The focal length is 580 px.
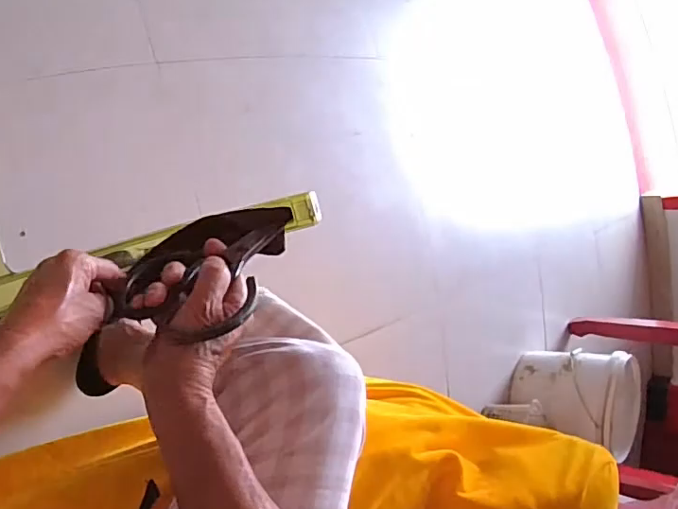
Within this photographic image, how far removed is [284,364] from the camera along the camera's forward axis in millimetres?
498

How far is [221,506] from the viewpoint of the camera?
349mm

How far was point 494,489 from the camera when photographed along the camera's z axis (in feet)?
1.945

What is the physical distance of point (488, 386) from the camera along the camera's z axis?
5.355 feet

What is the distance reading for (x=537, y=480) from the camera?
1.949 feet

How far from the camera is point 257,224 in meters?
0.521

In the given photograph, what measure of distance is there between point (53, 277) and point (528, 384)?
152.3 centimetres

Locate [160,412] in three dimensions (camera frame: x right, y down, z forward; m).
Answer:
(-0.124, 0.111, 0.382)

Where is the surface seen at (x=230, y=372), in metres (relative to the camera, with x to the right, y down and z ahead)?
(-0.101, 0.110, 0.523)

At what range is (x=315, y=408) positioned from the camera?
0.474m

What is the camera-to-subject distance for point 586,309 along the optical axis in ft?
7.167

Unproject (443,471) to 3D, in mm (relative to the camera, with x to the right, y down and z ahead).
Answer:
(125, 225, 602)

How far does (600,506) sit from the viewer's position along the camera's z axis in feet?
1.869
